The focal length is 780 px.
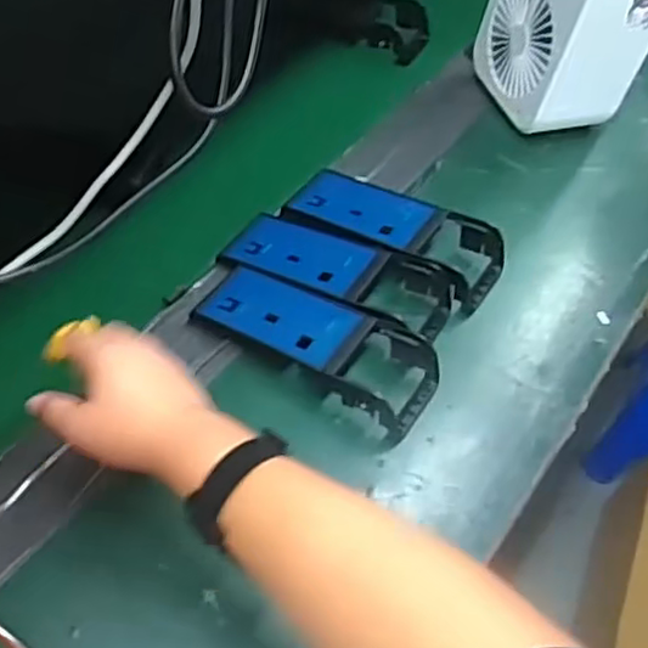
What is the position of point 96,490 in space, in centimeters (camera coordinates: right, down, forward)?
(-17.0, 12.5, 56.4)

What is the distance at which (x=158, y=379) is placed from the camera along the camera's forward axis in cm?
50.1

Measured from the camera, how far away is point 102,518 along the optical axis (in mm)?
553

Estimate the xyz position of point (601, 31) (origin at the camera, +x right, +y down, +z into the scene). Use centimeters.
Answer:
(28.1, -29.9, 85.3)

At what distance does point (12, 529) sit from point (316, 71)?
2.474 feet

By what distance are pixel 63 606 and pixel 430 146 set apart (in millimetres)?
642

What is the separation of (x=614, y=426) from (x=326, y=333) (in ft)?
3.23

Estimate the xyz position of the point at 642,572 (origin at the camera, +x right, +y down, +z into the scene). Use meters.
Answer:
(0.441, 0.348, 1.121)

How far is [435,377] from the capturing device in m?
0.67

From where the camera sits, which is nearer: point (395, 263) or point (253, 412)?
point (253, 412)

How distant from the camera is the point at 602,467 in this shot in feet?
4.86

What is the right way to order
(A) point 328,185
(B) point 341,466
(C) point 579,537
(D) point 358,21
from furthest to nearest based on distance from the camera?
(C) point 579,537
(D) point 358,21
(A) point 328,185
(B) point 341,466

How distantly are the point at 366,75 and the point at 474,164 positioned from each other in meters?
0.24

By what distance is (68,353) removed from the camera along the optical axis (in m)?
0.52

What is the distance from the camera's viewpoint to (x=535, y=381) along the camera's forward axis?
714 mm

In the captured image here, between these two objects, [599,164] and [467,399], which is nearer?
[467,399]

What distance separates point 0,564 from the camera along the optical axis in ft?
1.71

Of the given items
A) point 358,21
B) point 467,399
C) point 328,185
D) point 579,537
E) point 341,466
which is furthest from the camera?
point 579,537

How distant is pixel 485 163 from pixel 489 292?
0.20 meters

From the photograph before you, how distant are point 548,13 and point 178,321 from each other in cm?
53.1

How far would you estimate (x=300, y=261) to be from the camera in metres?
0.73

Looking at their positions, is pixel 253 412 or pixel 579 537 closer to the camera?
pixel 253 412

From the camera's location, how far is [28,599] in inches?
19.93
